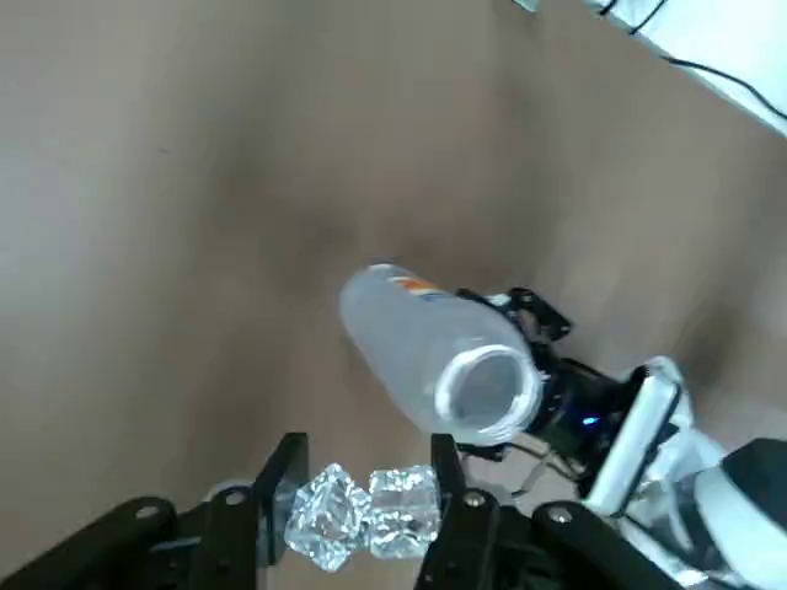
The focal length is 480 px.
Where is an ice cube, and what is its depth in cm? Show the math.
Location: (406, 504)
Opposite edges: (404, 468), (404, 558)
Size in pixels = 558 − 468 = 90 px
Actual size ≈ 2.4 cm
Depth = focal length × actual size ÷ size in pixels = 480 × 2.4 ÷ 90 = 12.8 cm
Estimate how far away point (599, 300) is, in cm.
57.0
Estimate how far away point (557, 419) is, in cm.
39.8
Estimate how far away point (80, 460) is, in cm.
42.7
